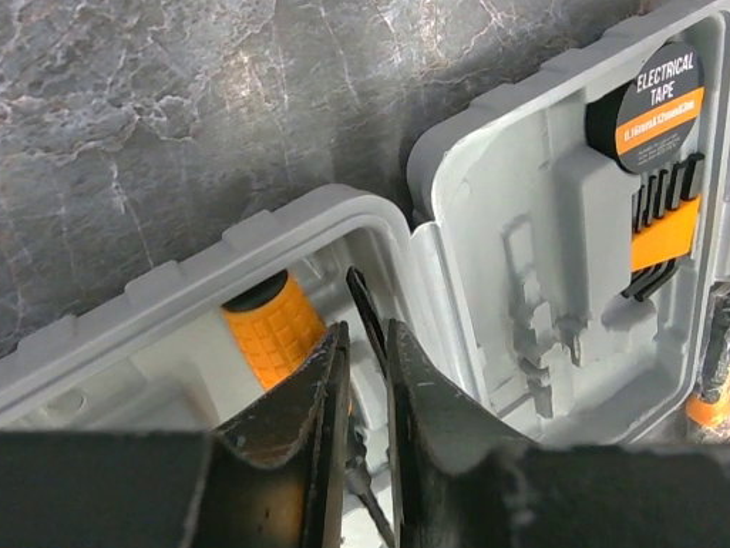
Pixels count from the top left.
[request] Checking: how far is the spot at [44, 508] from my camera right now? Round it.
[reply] The camera is 3cm from the spot at [44, 508].
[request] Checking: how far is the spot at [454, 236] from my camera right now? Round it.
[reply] The camera is 18cm from the spot at [454, 236].
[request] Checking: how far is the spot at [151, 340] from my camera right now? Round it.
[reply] The camera is 12cm from the spot at [151, 340].
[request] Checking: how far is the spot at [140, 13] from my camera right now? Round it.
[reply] The camera is 11cm from the spot at [140, 13].
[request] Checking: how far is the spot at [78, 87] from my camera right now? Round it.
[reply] The camera is 11cm from the spot at [78, 87].
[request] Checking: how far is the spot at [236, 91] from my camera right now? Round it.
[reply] The camera is 13cm from the spot at [236, 91].
